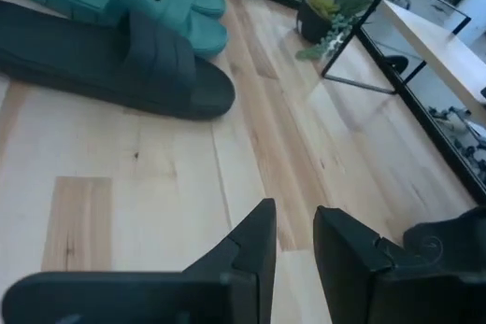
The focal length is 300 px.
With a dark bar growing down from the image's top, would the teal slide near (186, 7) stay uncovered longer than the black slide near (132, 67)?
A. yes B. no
B.
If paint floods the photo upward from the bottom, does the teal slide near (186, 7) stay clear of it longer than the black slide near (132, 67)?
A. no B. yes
B.
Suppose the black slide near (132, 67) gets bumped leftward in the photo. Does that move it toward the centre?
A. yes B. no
B.
